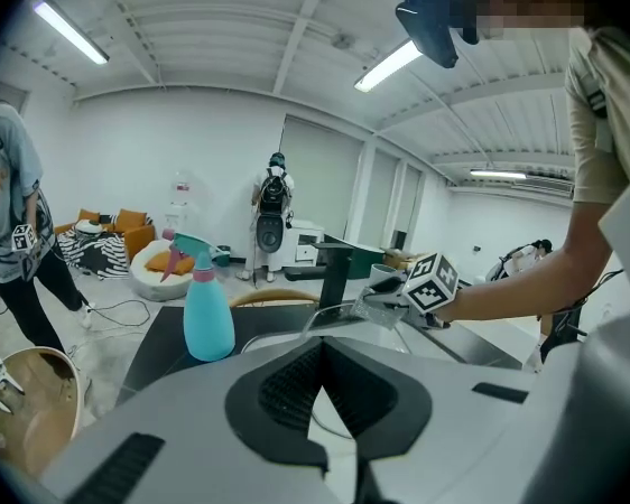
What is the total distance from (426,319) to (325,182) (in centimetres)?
303.4

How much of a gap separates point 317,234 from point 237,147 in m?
1.869

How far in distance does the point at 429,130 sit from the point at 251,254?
3.656 m

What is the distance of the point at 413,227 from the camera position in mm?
3877

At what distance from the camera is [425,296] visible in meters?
0.247

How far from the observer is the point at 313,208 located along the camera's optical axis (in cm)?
303.1

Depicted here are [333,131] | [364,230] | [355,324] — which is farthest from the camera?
[364,230]

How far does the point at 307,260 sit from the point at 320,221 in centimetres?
89.3

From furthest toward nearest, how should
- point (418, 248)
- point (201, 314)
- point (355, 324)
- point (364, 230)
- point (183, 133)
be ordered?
point (418, 248), point (364, 230), point (183, 133), point (355, 324), point (201, 314)

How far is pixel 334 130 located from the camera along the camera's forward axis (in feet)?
8.858

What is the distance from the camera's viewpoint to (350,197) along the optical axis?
3.230 m

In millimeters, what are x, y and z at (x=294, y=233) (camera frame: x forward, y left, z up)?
(2445, 304, 271)

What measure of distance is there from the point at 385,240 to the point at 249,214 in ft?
9.469

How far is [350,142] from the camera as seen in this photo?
9.529ft

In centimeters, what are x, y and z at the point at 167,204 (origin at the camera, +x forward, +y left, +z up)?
(187.3, 204.8, 66.4)

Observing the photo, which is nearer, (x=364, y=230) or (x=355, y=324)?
(x=355, y=324)

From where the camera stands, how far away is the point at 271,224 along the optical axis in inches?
77.47

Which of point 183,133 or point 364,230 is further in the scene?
point 364,230

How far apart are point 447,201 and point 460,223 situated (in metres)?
0.757

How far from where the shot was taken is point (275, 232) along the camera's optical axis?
2.004 m

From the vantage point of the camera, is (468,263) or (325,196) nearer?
(325,196)

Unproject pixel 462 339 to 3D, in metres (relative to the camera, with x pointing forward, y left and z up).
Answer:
(0.363, -0.427, -0.256)

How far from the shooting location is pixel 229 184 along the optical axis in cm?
234.3
